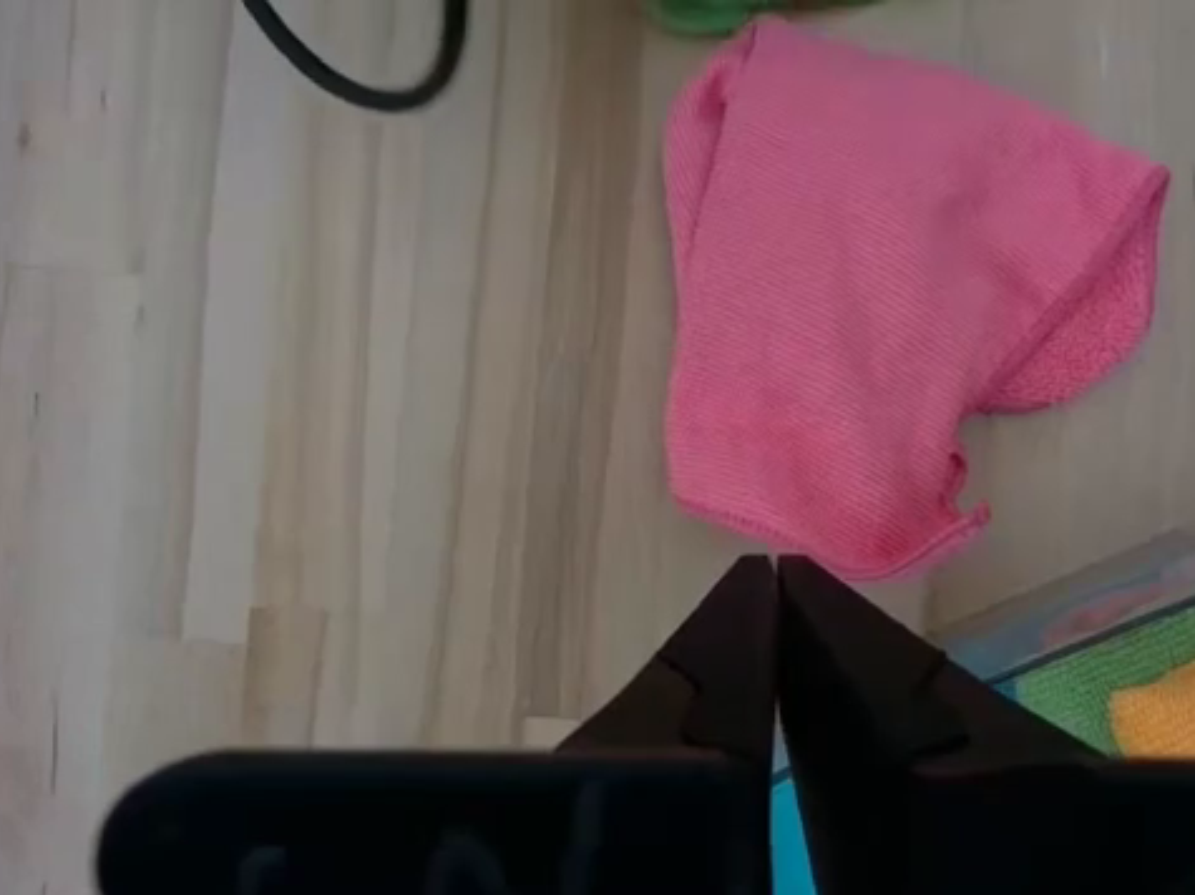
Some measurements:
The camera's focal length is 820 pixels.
**Question:** Estimate the pink cloth seen at (917, 227)'s real width, not how big it looks in the image.
**Answer:** 14.4 centimetres

**Question:** i need the depth for the green towel seen at (1067, 687)
**Answer:** 19.8 centimetres

